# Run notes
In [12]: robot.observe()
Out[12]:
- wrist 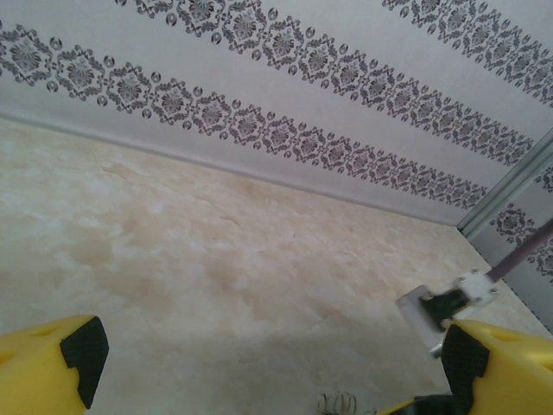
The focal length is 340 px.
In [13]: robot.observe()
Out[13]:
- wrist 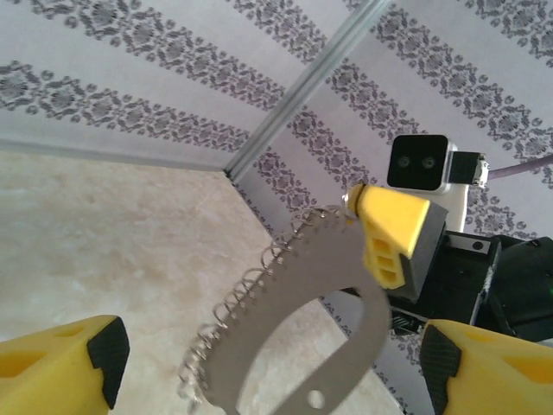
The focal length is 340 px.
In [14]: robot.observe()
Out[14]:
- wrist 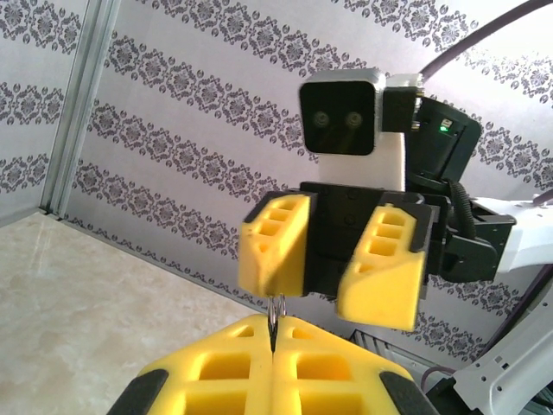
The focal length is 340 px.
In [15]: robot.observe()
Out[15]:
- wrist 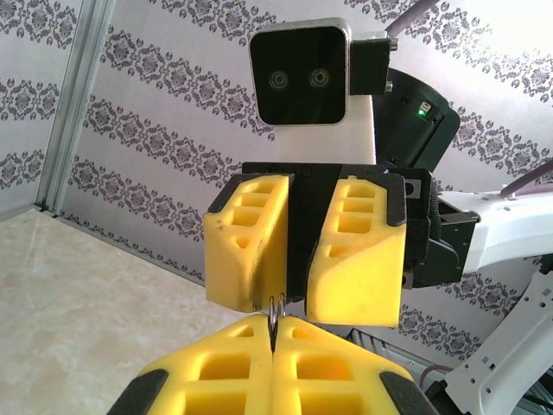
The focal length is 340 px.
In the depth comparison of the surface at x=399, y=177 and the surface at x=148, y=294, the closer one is the surface at x=399, y=177.
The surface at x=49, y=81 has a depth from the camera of 60.4 cm.
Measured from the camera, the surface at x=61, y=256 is 57.1 cm away.
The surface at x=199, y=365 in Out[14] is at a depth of 6.9 cm.
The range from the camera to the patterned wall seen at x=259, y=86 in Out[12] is 50.8 cm.
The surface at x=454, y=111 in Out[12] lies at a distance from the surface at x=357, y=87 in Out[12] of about 21.3 cm.
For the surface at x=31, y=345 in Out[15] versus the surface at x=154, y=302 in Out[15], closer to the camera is the surface at x=31, y=345 in Out[15].
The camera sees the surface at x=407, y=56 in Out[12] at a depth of 53.3 cm.
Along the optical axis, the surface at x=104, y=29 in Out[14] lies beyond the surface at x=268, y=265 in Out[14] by 48.7 cm.
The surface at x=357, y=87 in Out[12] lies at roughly 54.9 cm from the camera.
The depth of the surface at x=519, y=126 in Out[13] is 59.1 cm.
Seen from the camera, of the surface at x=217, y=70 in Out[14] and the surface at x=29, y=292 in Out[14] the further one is the surface at x=217, y=70 in Out[14].
